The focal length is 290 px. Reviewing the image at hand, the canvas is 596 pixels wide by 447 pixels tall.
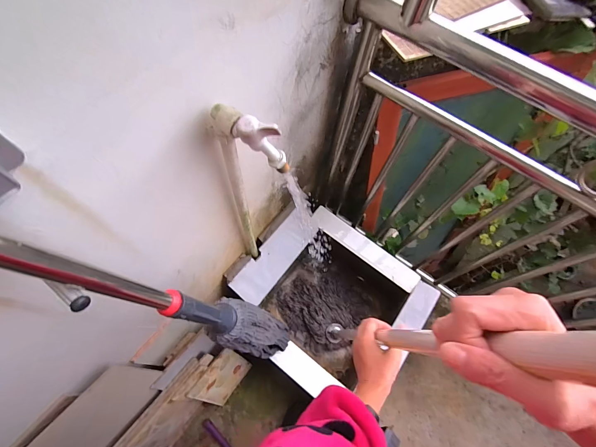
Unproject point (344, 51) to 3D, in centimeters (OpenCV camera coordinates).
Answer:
(9.6, -35.9, 61.4)

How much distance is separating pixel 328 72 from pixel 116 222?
493 millimetres

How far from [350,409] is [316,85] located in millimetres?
577

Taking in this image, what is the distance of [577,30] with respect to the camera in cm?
64.0

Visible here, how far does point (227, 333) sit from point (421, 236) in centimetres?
75.5

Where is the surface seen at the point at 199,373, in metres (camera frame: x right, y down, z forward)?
(-0.261, 0.399, 0.781)

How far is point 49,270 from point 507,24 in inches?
33.42

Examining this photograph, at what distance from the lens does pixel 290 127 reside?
0.636 m

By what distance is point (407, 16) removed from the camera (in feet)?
1.604

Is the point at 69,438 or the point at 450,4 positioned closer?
the point at 69,438

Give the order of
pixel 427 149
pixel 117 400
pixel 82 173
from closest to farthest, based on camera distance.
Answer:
pixel 82 173 → pixel 117 400 → pixel 427 149

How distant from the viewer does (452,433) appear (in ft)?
3.105

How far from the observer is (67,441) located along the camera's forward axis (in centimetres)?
50.9

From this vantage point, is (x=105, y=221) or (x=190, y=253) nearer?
(x=105, y=221)

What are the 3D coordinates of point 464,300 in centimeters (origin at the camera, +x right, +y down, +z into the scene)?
(11.5, 5.3, 20.3)

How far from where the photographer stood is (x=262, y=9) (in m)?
0.372

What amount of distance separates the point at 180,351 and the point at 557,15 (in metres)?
1.159

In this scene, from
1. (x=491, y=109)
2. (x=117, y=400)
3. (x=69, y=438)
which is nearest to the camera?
(x=69, y=438)

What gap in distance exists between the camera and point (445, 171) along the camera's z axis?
3.353ft

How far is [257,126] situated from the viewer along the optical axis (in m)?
0.347

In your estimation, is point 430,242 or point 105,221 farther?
point 430,242

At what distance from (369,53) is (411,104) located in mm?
137

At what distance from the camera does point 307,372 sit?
2.758 feet
